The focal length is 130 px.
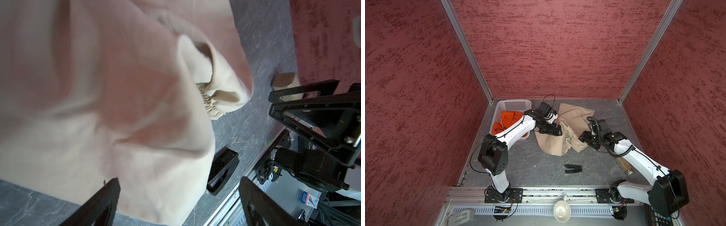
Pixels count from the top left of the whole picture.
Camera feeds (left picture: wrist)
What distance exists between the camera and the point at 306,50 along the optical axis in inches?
18.50

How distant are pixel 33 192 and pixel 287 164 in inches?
21.38

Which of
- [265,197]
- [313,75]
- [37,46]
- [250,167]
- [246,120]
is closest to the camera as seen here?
[265,197]

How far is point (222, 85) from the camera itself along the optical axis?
15.9 cm

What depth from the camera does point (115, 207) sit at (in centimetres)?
9.0

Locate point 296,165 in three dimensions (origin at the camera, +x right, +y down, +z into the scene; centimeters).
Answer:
(32.4, 13.8, 34.9)

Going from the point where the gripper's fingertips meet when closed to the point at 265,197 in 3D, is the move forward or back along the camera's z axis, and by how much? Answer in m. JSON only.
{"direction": "back", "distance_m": 0.023}

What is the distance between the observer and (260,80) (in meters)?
0.365

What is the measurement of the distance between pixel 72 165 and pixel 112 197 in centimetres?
14.0

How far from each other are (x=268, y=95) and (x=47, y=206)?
532mm

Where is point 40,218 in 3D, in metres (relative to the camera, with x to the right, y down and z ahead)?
(-0.185, 0.133, 0.169)

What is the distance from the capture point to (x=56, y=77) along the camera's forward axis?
16.3 cm

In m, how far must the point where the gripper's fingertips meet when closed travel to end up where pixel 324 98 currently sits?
0.167

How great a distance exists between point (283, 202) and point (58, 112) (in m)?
0.735

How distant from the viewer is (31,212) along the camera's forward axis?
16.4 centimetres

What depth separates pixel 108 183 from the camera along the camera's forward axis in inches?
3.36

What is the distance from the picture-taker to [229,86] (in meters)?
0.161

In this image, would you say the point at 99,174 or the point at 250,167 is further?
the point at 250,167

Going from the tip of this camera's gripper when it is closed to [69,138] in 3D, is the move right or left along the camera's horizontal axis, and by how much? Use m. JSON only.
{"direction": "left", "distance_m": 0.149}

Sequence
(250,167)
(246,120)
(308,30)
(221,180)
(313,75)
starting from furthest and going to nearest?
(313,75) → (308,30) → (250,167) → (246,120) → (221,180)

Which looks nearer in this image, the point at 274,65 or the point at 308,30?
the point at 274,65

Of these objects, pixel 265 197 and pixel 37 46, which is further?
pixel 37 46

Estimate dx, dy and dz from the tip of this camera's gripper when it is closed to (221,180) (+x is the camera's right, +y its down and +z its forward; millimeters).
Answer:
(98, 95, 198)

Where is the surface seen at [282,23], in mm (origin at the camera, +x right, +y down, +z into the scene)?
(320, -255, 392)

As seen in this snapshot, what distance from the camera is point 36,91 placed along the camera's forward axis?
0.513 feet

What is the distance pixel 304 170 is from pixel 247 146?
14.3 cm

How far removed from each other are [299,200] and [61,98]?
0.896 m
